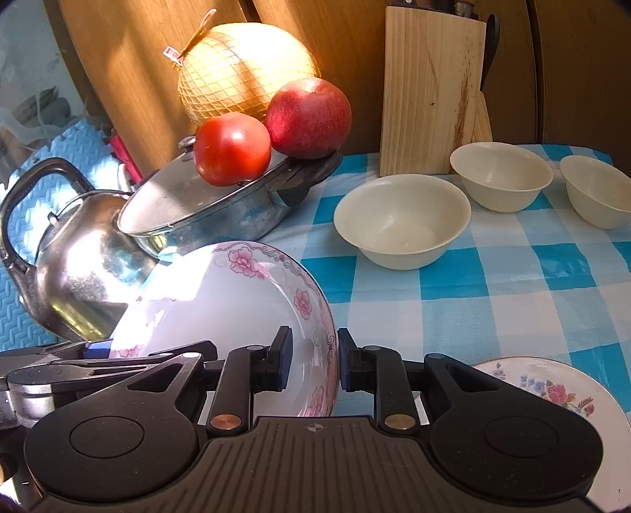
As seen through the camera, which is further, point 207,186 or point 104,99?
point 104,99

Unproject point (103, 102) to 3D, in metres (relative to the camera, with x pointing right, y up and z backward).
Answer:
(-0.442, 0.346, -0.430)

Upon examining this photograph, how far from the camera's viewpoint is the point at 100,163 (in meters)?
0.56

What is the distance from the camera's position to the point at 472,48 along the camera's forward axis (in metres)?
0.22

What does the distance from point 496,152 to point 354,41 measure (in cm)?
23.0

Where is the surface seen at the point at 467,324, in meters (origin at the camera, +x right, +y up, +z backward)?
(0.112, -0.042, -0.192)

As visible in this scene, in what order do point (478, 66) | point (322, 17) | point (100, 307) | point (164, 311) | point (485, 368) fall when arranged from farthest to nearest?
point (100, 307) > point (322, 17) > point (478, 66) > point (164, 311) > point (485, 368)

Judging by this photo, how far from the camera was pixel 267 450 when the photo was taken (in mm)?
48

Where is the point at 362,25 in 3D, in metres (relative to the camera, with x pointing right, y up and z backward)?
(0.063, 0.314, -0.284)

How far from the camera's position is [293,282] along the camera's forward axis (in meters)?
0.17

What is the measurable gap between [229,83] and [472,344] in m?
0.31

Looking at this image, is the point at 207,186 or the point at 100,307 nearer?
the point at 207,186

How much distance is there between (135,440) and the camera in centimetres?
4.4

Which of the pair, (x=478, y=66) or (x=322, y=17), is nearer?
(x=478, y=66)

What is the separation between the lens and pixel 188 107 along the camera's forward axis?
10.78 inches

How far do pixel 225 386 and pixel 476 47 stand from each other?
365 mm

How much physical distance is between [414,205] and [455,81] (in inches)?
6.30

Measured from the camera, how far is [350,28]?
0.954 feet

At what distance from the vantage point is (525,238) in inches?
9.02

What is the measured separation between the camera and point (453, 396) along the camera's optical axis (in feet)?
0.20

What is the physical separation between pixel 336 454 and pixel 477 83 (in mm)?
361

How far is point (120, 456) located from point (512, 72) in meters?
0.50

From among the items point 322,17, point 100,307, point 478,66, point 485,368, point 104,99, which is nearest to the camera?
point 485,368
